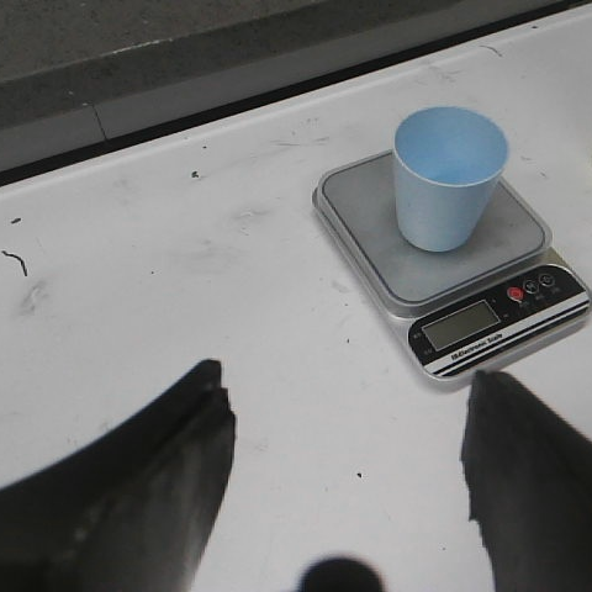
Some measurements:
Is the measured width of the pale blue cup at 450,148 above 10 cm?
No
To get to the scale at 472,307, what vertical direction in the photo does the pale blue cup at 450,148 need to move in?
Down
